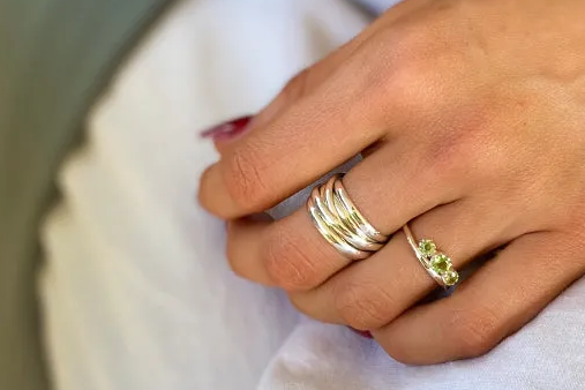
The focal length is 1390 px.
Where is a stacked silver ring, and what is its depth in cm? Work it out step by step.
Position in the image: (343, 220)
Endpoints: (315, 187), (370, 254)
Size in the image = √((370 − 315)² + (254 − 187)²) = 87 px
Actual size ≈ 2.0 cm
Distance from the camera = focal length × actual size / size in the image = 1390 × 2.0 / 87 = 32.0 cm
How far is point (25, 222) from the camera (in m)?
0.408
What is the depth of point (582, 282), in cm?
31.7
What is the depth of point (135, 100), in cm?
38.5
